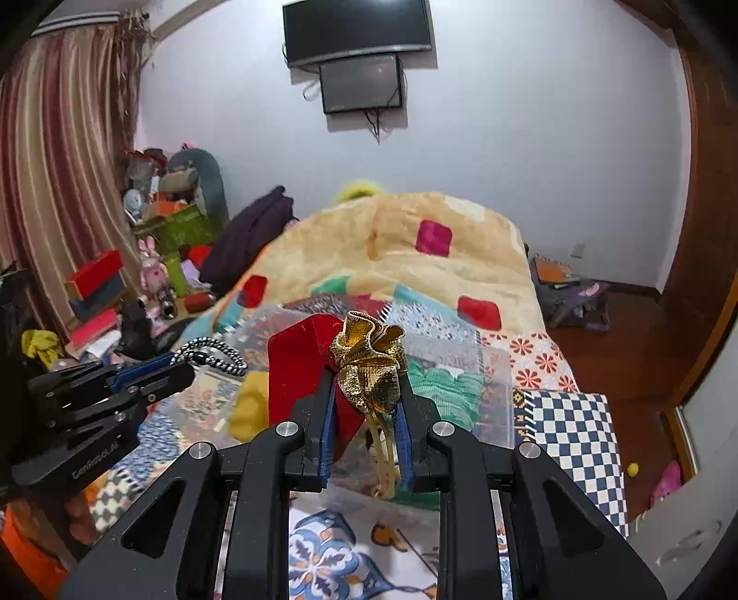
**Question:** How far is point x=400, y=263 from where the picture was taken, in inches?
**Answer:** about 24.2 inches

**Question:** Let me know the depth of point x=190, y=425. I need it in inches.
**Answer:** about 9.8 inches

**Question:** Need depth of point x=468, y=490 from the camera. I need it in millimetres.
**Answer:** about 53 millimetres

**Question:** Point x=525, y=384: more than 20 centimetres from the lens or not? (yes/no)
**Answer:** yes

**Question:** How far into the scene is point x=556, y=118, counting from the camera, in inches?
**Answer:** about 37.2 inches

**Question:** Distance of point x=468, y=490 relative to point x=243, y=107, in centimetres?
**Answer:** about 184.8 centimetres

